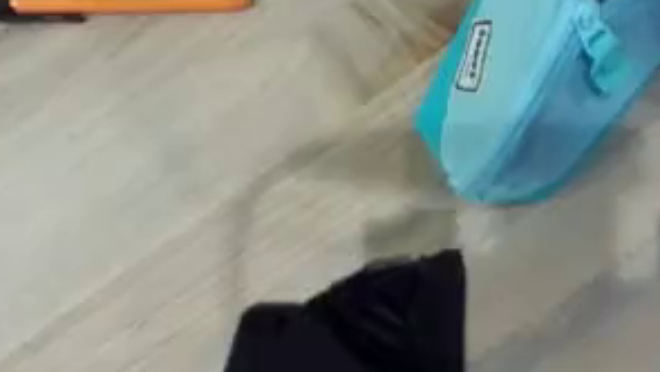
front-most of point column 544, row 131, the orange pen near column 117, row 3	point column 544, row 131
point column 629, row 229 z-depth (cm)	39
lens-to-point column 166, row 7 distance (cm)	42
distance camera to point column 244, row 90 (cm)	42
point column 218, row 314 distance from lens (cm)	42
